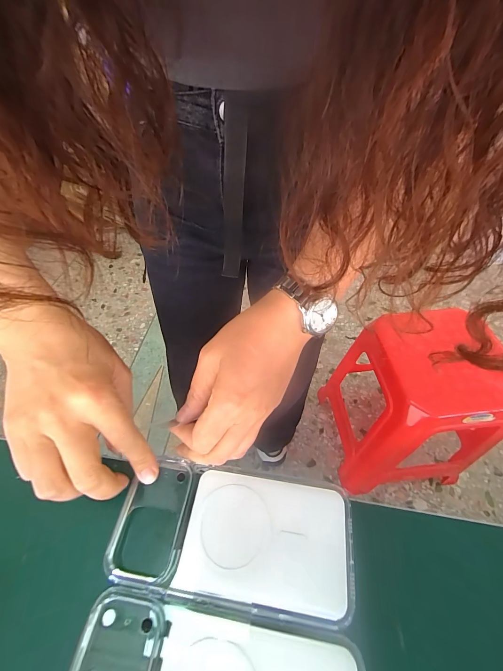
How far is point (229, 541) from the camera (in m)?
0.20
